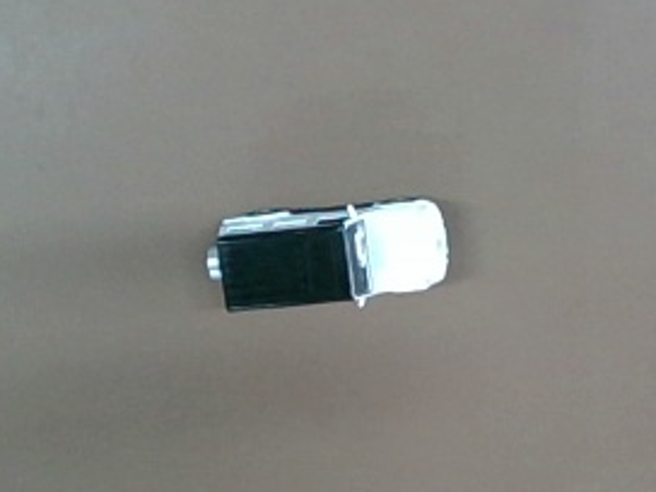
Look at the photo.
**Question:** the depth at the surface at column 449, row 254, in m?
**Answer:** Approximately 0.549 m

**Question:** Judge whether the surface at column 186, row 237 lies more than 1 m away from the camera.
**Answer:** No

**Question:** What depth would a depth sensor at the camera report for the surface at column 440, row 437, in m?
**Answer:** Approximately 0.572 m

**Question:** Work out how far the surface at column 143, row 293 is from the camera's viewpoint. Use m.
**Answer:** Approximately 0.582 m

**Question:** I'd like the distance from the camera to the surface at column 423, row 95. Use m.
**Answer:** Approximately 0.531 m

